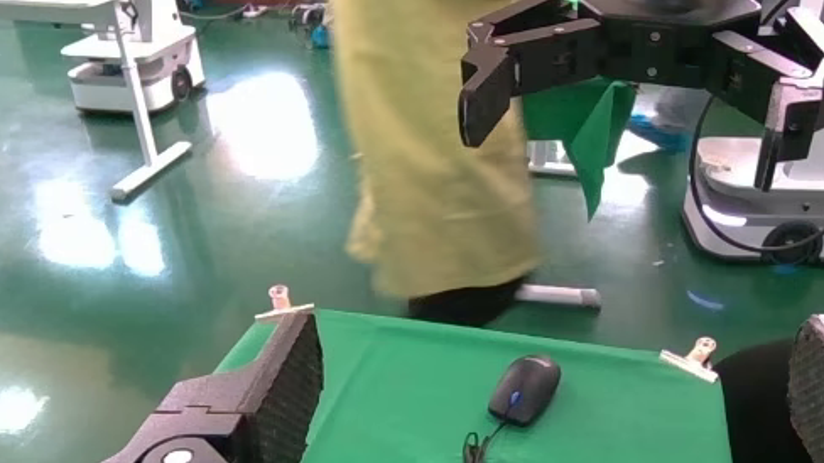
**How much is the width of the black mouse (centimetres)? Roughly is fine. Digits only.**
6

**What is the longest dimension of the black mouse (centimetres)? Roughly is fine. Digits only.**
9

